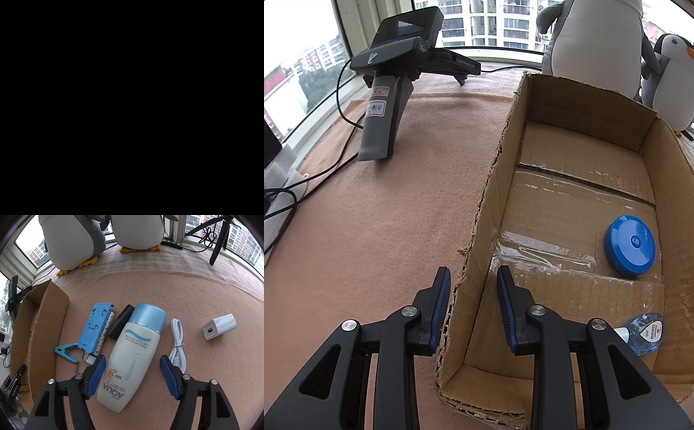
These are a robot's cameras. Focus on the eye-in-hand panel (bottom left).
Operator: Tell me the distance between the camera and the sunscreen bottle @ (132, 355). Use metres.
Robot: I'd say 0.103 m.
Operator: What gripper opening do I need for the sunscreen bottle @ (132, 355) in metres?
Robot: Roughly 0.046 m.
